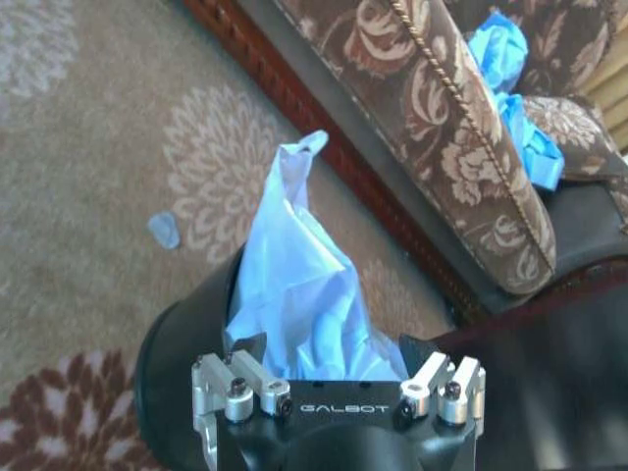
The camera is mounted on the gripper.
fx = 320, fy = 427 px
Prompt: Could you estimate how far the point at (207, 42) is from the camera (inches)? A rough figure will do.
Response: Close to 32 inches.

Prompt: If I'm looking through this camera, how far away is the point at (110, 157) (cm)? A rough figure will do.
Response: I'd estimate 57 centimetres.

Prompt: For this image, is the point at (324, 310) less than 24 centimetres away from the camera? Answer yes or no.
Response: no

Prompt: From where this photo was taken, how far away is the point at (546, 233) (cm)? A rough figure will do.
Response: 101 centimetres or so.

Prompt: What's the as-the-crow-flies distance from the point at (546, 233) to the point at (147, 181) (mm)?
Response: Somewhere around 1132 millimetres.

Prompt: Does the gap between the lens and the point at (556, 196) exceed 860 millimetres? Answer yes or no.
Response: yes

